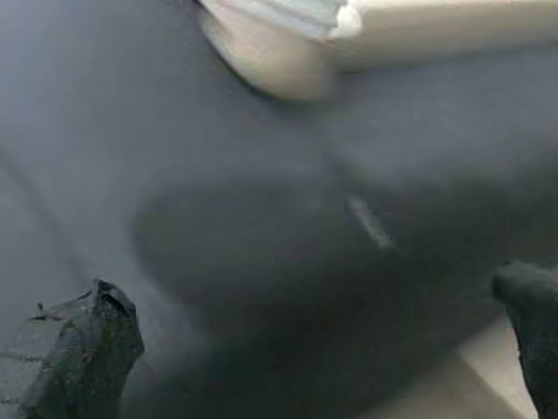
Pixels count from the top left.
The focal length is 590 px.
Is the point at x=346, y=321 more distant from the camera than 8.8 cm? yes
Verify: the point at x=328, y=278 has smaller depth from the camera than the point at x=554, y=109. yes
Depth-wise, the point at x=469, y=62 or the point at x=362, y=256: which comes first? Going with the point at x=362, y=256.
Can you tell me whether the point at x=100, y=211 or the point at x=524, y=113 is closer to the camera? I'd say the point at x=100, y=211.
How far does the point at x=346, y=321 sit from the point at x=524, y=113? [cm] It comes to 17.5 cm.
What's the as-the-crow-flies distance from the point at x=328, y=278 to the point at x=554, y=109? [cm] 19.8 cm or so.
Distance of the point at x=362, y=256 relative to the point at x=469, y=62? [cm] About 17.5 cm.
